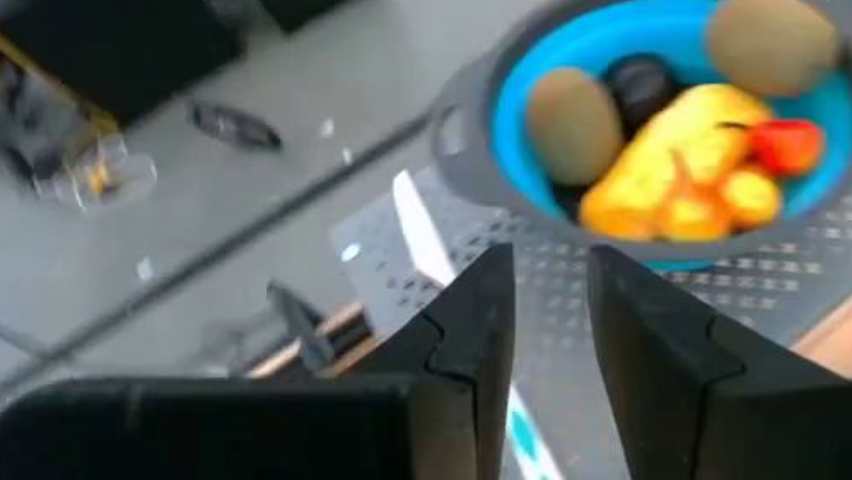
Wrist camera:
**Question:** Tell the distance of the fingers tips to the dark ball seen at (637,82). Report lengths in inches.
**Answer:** about 8.5 inches

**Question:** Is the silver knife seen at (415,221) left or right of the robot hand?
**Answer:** left

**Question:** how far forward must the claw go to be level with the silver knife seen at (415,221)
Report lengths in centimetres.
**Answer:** about 22.9 centimetres

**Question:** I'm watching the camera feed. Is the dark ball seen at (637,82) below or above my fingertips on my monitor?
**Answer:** above

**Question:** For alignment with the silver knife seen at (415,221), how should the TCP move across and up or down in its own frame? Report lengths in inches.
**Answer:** left 2.6 inches, then down 3.6 inches

